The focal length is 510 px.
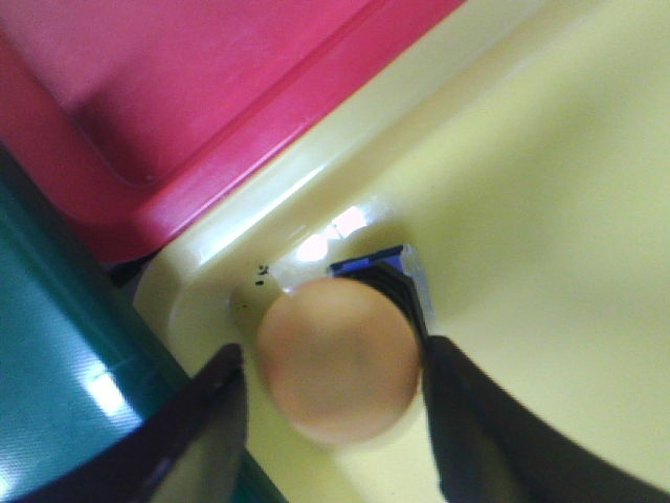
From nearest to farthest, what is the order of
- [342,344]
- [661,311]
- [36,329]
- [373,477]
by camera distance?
[342,344], [36,329], [661,311], [373,477]

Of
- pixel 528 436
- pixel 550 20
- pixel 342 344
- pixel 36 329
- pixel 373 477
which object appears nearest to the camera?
pixel 528 436

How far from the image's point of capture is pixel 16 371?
0.444 feet

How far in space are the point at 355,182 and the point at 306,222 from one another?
0.02 m

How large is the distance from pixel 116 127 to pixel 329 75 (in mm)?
89

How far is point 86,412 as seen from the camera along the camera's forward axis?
0.14m

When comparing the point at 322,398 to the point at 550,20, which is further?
the point at 550,20

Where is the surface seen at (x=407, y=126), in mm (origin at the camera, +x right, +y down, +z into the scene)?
(24, -37, 167)

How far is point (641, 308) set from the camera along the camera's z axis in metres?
0.18

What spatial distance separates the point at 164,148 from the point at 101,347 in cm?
8.3

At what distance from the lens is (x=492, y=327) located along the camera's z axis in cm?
18.9

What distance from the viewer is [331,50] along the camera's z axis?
0.515ft

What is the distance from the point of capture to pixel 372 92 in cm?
15.6

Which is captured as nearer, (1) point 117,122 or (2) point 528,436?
(2) point 528,436

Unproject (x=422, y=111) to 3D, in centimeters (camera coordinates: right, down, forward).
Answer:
(2.9, -4.1, 16.4)

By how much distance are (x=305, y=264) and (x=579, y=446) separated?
0.13 meters

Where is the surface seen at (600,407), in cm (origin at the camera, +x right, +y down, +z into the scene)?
(9.7, 6.1, 18.8)

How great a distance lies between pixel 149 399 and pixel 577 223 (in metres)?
0.15

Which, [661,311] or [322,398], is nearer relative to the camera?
[322,398]

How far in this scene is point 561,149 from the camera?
17.9 centimetres

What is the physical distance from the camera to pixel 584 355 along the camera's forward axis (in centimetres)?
18.6

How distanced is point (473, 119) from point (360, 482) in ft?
0.47

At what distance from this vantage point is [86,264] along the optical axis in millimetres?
141
